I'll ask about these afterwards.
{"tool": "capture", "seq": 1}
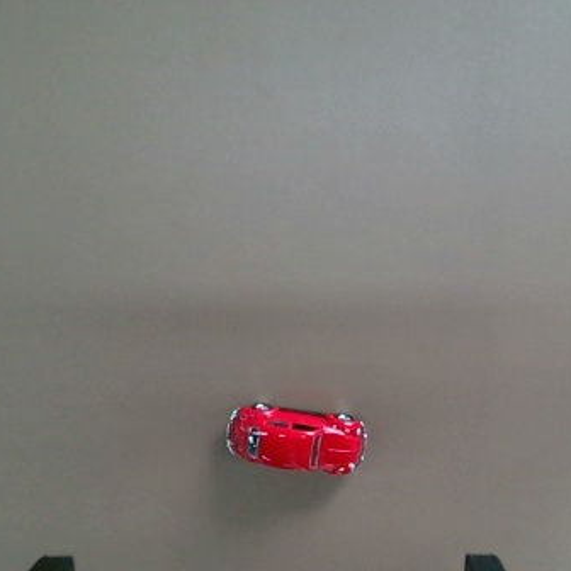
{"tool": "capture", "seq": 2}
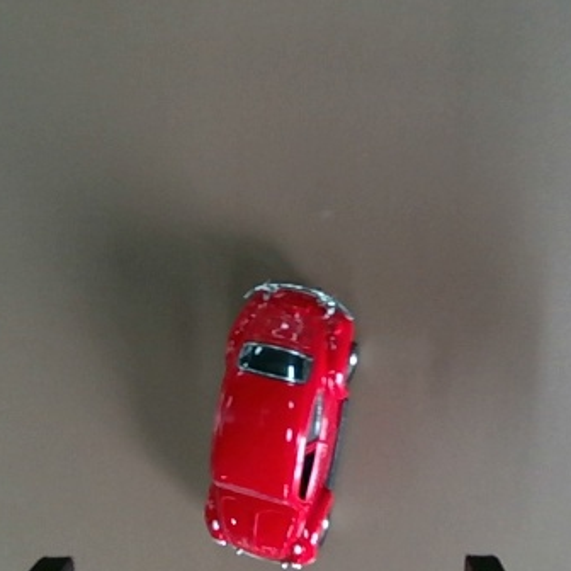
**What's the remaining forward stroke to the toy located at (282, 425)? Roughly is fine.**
51 mm

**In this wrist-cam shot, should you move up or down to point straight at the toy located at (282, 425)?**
up

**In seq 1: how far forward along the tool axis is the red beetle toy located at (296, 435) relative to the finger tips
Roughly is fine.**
344 mm

